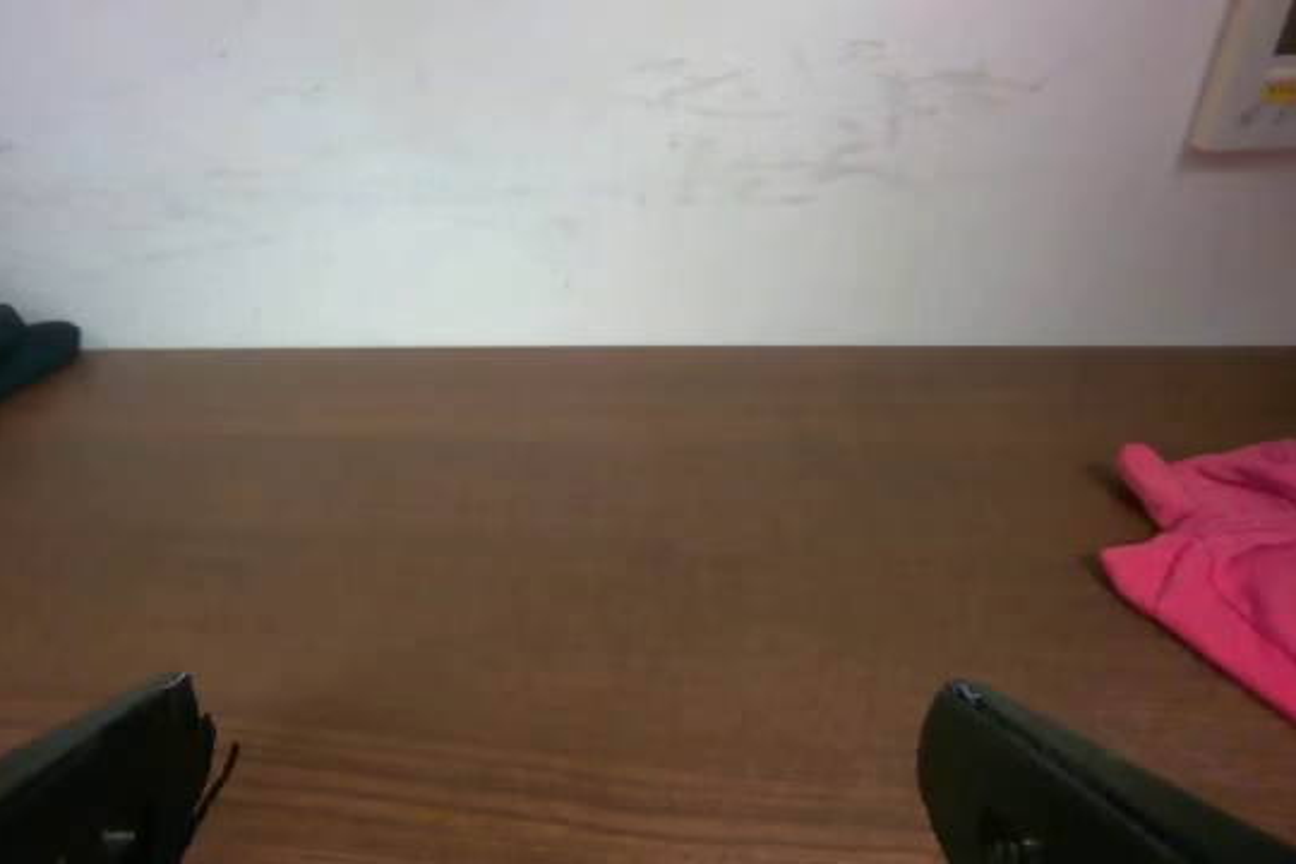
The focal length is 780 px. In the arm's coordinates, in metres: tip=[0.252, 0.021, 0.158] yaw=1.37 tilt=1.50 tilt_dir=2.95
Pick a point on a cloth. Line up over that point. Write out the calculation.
Cloth: pixel (1232, 574)
Going straight down, the gripper lands: below the picture
Offset right in the picture ≈ 0.285 m
Offset up in the picture ≈ 0.204 m
Picture right, in the arm's axes = (cos(yaw), sin(yaw)) = (cos(1.37), sin(1.37)) = (0.199, 0.980)
Picture up, in the arm's axes = (-sin(yaw), cos(yaw)) = (-0.980, 0.199)
Move = offset right × picture right + offset up × picture up = 0.285 × (0.199, 0.980) + 0.204 × (-0.980, 0.199) = (-0.143, 0.320) m
Target = tip + move = (0.252, 0.021) + (-0.143, 0.320) = (0.109, 0.341) m
Length of the move = √((-0.143)² + 0.320²) = 0.350 m
Lined up before moving (within 0.02 m)? 0.350 ≥ 0.02, so no
